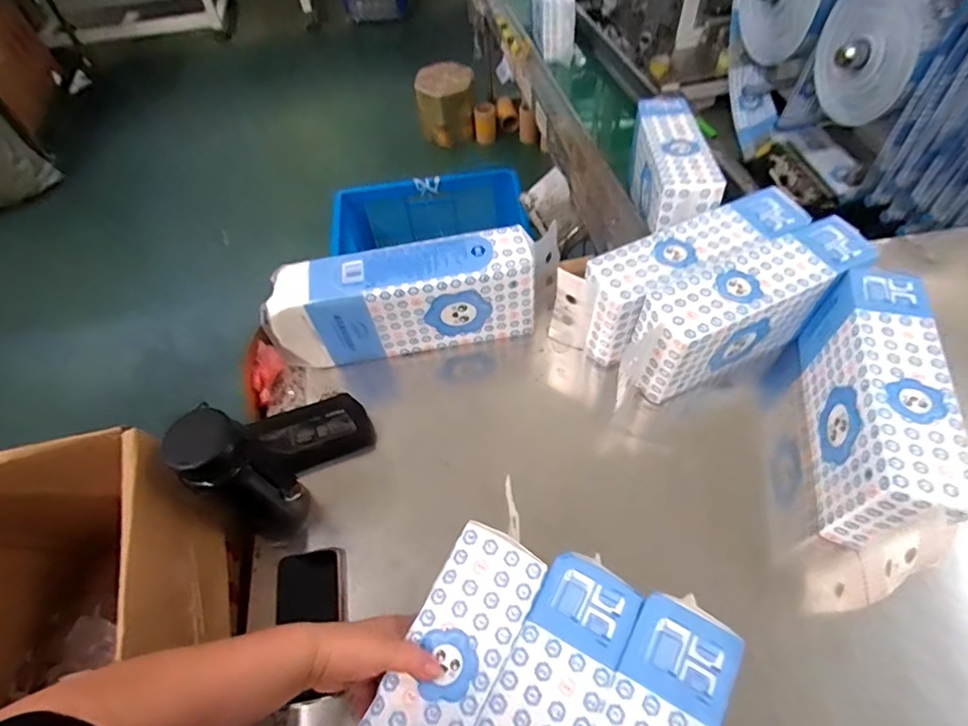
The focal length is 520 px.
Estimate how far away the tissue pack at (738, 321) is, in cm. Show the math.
Opposite edges: (632, 345), (865, 237)
Actual size ≈ 37.4 cm
Apparent size = √((865 - 632)² + (345 - 237)²) = 257 px
Distance = focal length × actual size / apparent size = 520 × 37.4 / 257 = 75.7 cm
